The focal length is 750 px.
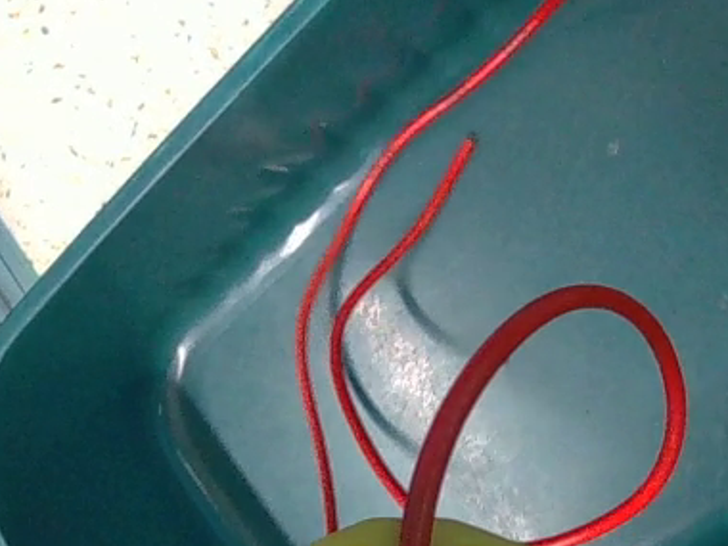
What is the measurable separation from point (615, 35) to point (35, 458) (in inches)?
7.49

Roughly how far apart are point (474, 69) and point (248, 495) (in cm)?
14.7

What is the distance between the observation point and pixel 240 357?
0.236 m

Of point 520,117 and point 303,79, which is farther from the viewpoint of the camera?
point 520,117

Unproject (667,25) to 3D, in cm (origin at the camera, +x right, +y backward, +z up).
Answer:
(7.4, -17.8, 6.0)

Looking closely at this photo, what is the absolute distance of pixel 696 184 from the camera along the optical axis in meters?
0.181

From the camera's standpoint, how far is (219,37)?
0.231 metres

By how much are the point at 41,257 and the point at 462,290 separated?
15.3 cm

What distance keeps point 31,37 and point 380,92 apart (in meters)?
0.137

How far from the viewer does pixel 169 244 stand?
0.641 ft

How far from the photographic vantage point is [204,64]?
0.767 ft

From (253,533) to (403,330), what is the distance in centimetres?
8.4

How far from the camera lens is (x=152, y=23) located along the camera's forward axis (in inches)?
9.43

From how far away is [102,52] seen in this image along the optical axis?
0.248 meters

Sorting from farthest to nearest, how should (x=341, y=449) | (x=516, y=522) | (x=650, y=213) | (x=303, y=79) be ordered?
(x=341, y=449) → (x=516, y=522) → (x=650, y=213) → (x=303, y=79)

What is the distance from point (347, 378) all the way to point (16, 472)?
0.305 feet

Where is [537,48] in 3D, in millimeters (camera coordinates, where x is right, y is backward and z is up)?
(45, -191, 58)

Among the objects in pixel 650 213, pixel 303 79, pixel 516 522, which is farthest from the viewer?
pixel 516 522

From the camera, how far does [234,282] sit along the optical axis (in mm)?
229

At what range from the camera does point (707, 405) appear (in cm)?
18.5

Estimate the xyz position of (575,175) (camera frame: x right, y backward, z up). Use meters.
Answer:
(0.055, -0.192, 0.025)

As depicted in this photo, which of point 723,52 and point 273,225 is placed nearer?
point 723,52
